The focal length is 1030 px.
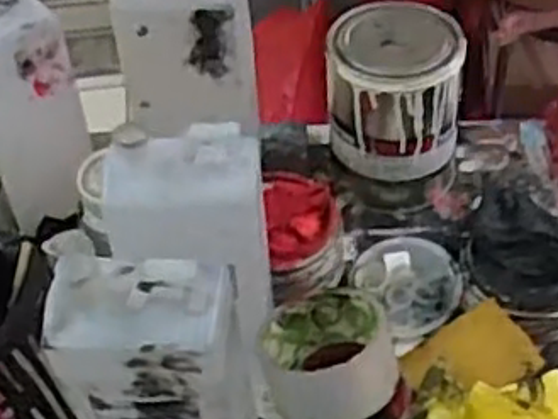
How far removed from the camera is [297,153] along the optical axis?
2.950ft

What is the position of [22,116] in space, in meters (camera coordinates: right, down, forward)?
(-0.194, -0.071, 0.794)

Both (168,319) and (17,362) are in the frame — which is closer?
(168,319)

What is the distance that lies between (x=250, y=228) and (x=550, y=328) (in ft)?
0.863

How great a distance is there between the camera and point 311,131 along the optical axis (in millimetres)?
963

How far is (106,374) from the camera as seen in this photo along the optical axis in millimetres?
566

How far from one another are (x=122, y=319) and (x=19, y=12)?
0.979 feet

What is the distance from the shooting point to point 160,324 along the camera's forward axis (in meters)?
0.546

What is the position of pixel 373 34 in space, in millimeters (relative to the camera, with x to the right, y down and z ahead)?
(76, -140, 823)

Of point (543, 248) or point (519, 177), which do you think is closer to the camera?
point (543, 248)

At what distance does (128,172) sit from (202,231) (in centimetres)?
6.0

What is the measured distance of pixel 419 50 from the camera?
80.8cm

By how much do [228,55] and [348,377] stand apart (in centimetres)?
26.7

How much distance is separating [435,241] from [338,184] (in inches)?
4.52

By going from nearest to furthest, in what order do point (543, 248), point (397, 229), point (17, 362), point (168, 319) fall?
point (168, 319) < point (17, 362) < point (543, 248) < point (397, 229)

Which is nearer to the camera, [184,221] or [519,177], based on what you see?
[184,221]

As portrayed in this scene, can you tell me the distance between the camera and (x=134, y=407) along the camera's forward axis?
0.593 meters

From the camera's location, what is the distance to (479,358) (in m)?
0.722

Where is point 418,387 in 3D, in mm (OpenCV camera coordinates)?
(96, 123, 704)

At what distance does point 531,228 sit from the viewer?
0.782m

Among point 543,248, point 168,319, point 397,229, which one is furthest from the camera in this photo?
point 397,229

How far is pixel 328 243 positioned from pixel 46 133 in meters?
0.237

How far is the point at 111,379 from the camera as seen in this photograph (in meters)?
0.571
